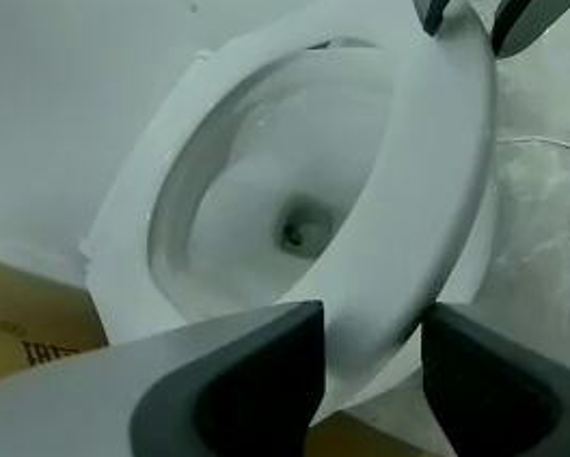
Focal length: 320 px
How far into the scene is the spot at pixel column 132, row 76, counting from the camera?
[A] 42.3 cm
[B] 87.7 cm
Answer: A
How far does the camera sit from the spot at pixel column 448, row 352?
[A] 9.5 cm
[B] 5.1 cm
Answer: A
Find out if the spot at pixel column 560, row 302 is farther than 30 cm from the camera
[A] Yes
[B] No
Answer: A
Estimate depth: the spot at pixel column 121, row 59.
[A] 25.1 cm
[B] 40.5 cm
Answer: B
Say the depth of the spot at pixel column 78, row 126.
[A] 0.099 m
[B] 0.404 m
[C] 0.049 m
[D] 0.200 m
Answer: B
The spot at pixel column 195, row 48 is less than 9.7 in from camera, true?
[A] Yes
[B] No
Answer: B
